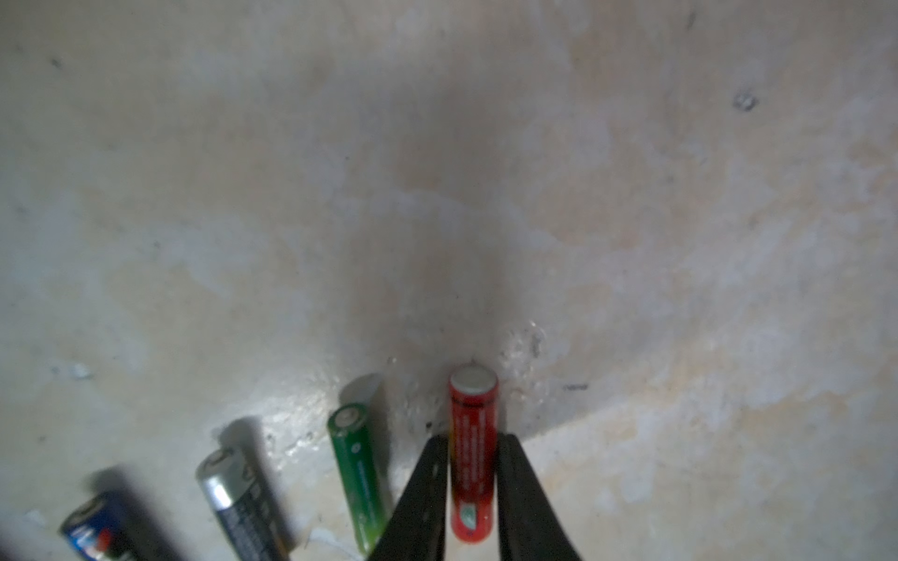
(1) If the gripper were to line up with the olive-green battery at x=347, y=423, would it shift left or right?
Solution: left
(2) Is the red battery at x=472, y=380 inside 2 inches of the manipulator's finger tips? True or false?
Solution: True
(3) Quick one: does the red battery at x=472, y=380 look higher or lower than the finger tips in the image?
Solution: Higher
